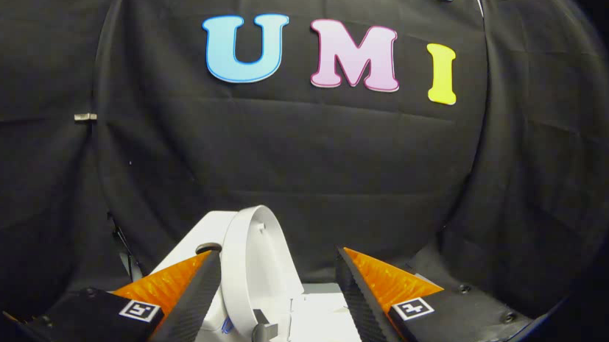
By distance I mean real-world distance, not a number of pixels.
Q1. Checking: how far is the point at (435,261) from the point at (352,231)? A rough figure will do. Reply in plain English.
A1. I get 25 in.

Q2. If I'm looking through this camera, how far away is the point at (157,218)? A rough figure will do. Reply in plain English.
A2. I'd say 36 in.

Q3. Does the point at (174,118) appear closer to the camera than the point at (316,195) in this picture? True or false?
A3. true

Q4. Please estimate how far the point at (361,65) lies from the point at (316,195). A rough figure will do. Reply in plain English.
A4. Close to 23 in.

Q5. which one closer to camera, the point at (435,261) or the point at (135,235)? Reply in plain English.
A5. The point at (135,235) is closest.

Q6. I'm checking: the point at (352,231) further than 70 in from the camera? True or false?
A6. false

